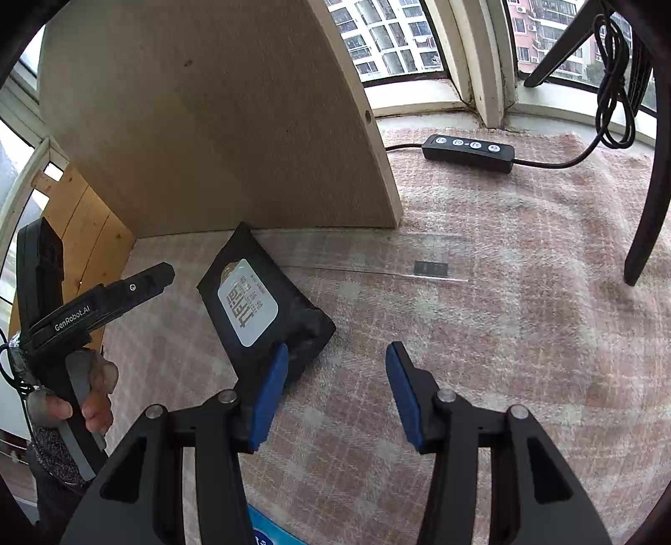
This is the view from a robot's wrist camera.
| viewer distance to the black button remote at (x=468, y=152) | 0.145 m. |
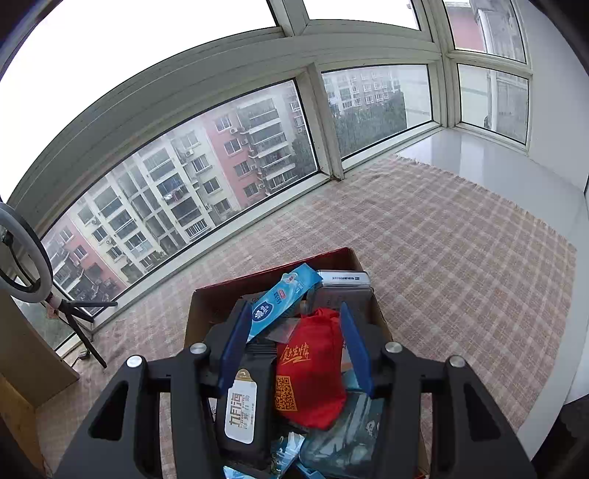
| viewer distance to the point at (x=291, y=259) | 0.449 m. |
